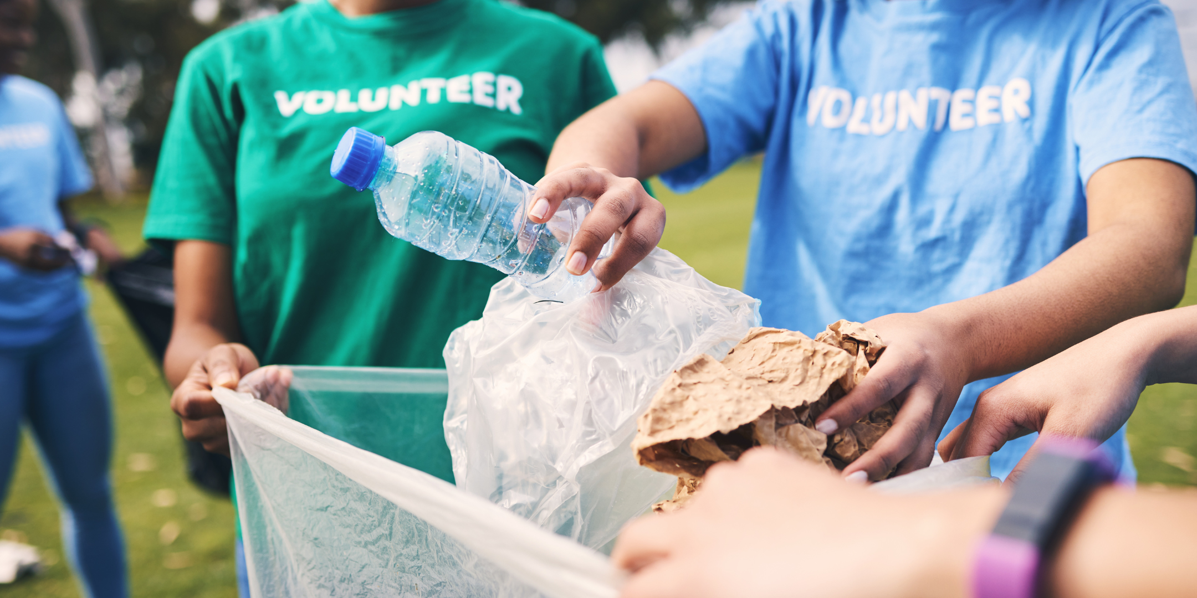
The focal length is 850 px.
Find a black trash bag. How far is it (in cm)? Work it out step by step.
Pixel: (153, 329)
Opposite edges: (134, 257), (220, 494)
Span in pixels = sqrt((220 - 134)^2 + (494 - 257)^2) = 252 px
Physical span ≈ 32.6 cm
Depth = focal length * physical span / span in pixels = 850 * 32.6 / 252 = 110.0 cm
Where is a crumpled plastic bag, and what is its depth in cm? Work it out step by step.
Pixel: (578, 392)
Opposite edges: (468, 490), (702, 278)
Span in pixels = sqrt((702 - 468)^2 + (490 - 278)^2) = 316 px
Physical span ≈ 22.1 cm
Depth = focal length * physical span / span in pixels = 850 * 22.1 / 316 = 59.4 cm
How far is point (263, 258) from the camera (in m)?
0.787
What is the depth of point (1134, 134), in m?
0.644
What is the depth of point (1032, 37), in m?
0.720
